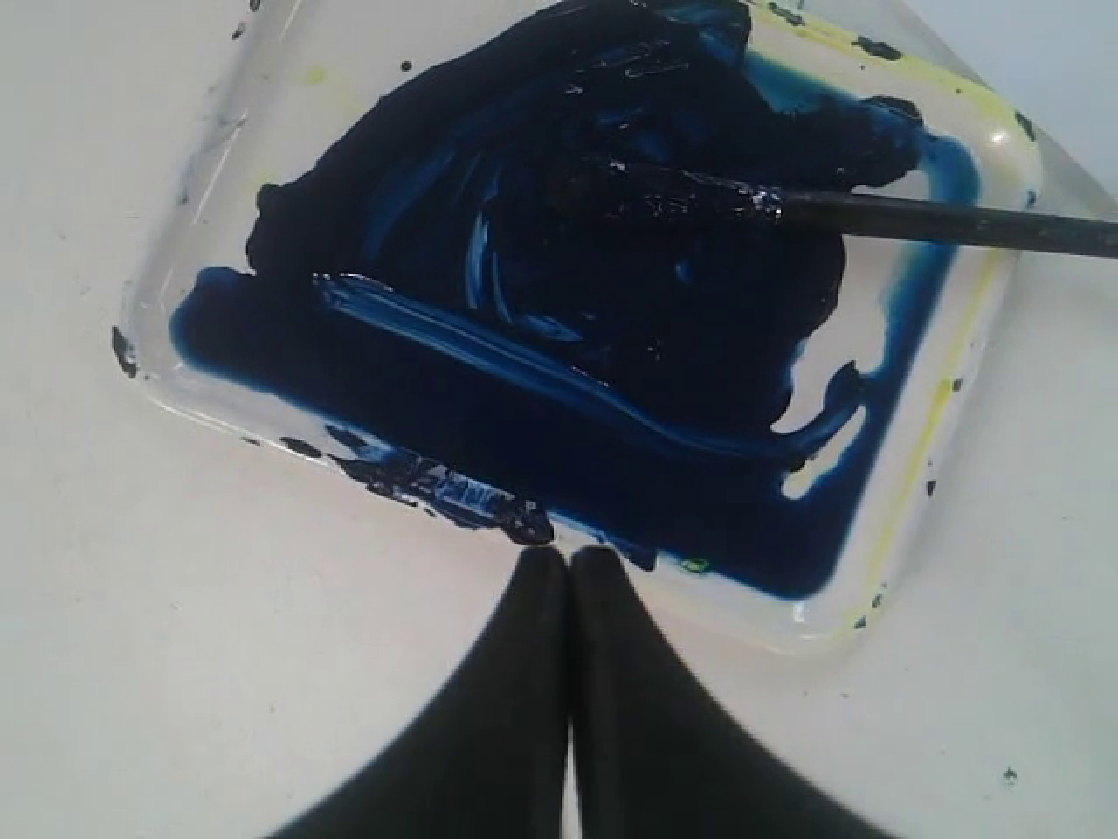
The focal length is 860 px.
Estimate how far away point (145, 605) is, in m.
0.277
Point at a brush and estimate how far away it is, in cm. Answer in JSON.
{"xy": [603, 191], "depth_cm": 28.7}
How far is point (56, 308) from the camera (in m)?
0.283
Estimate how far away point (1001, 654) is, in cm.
28.4
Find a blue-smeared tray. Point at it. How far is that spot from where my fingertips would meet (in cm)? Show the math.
Where the fingertips would meet: at (569, 610), depth ≈ 12.0 cm
Blue-smeared tray: at (724, 406), depth ≈ 28.6 cm
Forward = object depth - fingertip depth = 28.6 - 12.0 = 16.6 cm
Right of the fingertips ≈ 5.4 cm
Down from the fingertips ≈ -2.3 cm
Distance = √(forward² + right² + down²) = √(16.6² + 5.4² + (-2.3)²) = 17.6 cm
